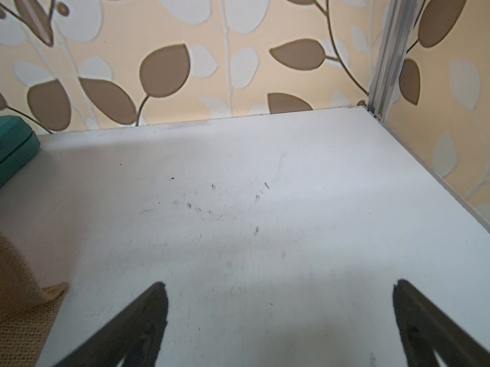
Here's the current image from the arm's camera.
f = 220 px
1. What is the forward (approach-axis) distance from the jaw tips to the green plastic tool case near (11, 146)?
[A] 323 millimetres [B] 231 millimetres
B
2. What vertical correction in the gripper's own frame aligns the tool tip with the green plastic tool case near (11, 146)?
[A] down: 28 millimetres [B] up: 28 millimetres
A
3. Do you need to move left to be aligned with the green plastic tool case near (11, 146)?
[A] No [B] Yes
B
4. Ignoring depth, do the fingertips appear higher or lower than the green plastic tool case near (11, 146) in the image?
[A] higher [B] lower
B
